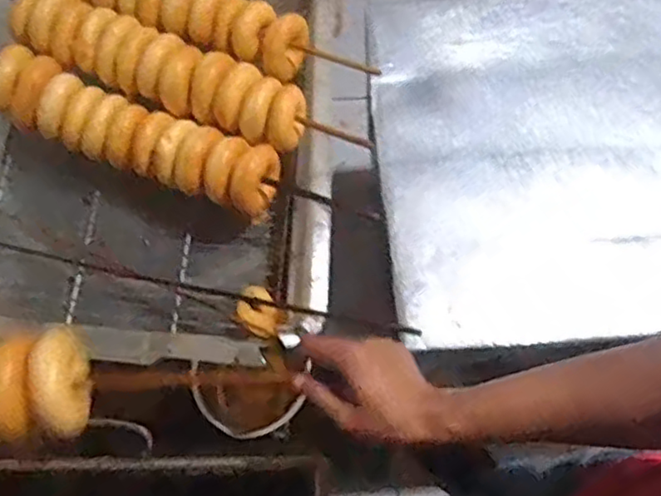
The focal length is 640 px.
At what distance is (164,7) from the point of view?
0.849 metres

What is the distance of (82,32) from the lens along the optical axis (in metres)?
0.814

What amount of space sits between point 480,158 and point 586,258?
0.676ft

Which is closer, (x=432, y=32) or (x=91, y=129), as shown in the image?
(x=91, y=129)

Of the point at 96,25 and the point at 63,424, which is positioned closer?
the point at 63,424

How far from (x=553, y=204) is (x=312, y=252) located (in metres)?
0.373

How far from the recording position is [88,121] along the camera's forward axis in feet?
2.654

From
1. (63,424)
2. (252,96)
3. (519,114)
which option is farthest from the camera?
(519,114)

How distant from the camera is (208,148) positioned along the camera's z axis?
79.2 cm

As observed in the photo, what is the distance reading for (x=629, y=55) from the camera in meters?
0.954

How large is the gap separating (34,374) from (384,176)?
52.6cm

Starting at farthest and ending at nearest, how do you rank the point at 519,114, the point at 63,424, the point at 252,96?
the point at 519,114 > the point at 252,96 > the point at 63,424

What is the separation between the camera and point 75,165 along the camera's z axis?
897mm

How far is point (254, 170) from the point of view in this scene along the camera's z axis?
0.784 metres

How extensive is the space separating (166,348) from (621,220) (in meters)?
0.632

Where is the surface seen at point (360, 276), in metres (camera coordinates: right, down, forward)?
(0.062, 0.056, 1.279)

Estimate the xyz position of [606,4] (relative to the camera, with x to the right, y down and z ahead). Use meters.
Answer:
(0.445, -0.391, 0.999)

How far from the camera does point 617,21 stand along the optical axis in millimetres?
985

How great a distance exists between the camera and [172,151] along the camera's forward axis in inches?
31.01

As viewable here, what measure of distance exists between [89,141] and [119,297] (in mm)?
203

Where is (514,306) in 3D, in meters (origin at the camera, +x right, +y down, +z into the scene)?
(0.254, 0.080, 0.873)

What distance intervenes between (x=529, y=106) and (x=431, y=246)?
0.893ft

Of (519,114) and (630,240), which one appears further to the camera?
(519,114)
